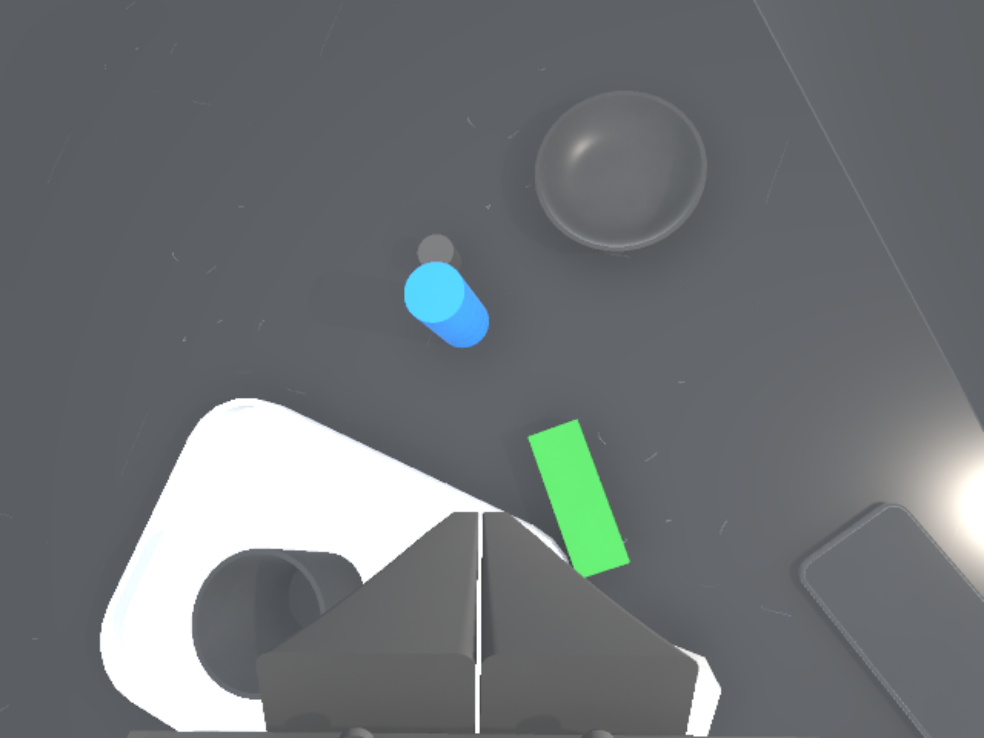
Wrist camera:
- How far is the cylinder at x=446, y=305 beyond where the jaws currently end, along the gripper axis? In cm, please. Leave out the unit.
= 24.3
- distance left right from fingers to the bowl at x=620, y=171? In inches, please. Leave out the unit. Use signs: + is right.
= 3.6
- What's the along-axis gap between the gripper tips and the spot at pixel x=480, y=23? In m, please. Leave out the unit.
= 0.432
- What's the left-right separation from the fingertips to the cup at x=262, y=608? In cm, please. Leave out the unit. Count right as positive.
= -13.9
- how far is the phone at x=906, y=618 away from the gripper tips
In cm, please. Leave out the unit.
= 34.9
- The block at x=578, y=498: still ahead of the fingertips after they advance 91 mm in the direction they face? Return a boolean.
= True
